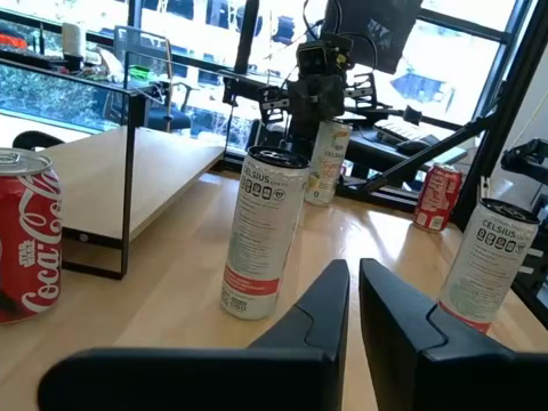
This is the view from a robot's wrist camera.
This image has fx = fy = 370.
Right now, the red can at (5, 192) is 25cm from the gripper tips.
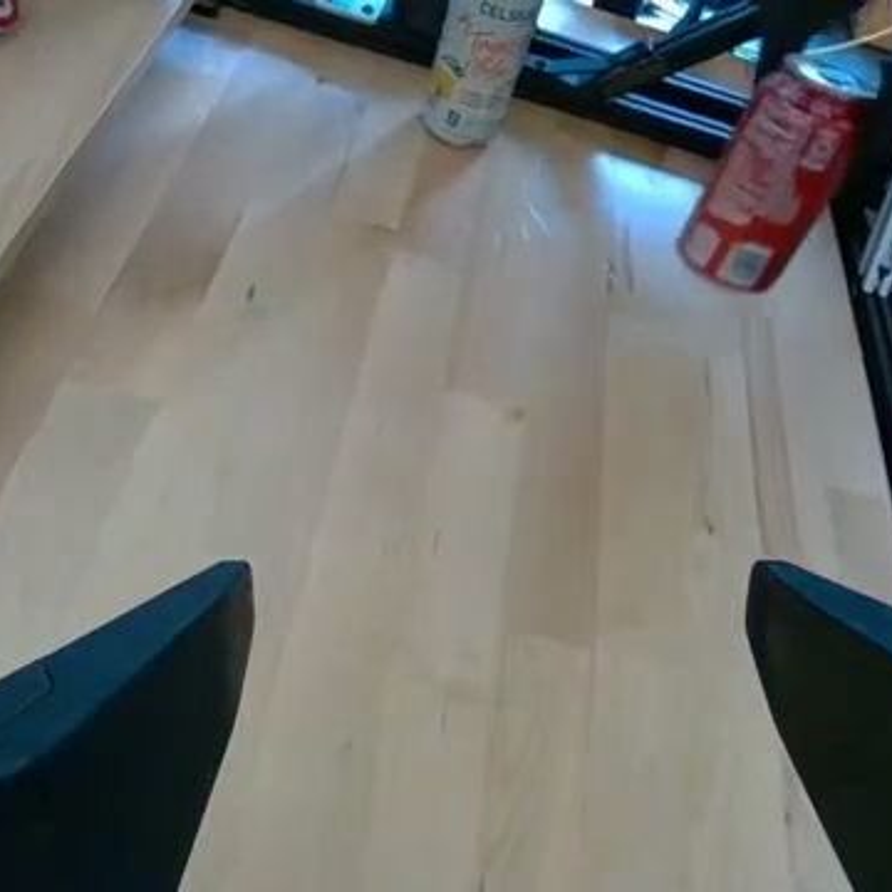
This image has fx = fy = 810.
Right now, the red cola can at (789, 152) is 43cm from the gripper tips.
